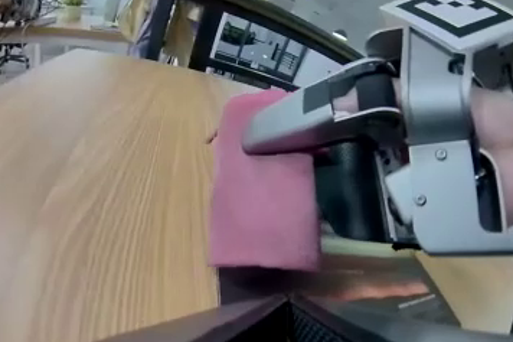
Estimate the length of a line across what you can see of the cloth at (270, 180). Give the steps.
Real span ≈ 7.0 cm
Edge pixels: (213, 180), (314, 180)
Apparent span = 314 − 213 = 101 px
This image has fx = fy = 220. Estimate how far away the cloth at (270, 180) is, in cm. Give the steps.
Depth = focal length × real span ÷ apparent span = 220 × 7.0 ÷ 101 = 15.2 cm
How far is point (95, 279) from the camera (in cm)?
9.3
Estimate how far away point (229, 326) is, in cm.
6.0
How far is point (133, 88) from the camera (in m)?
0.304
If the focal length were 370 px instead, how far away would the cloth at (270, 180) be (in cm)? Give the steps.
Depth = focal length × real span ÷ apparent span = 370 × 7.0 ÷ 101 = 25.6 cm
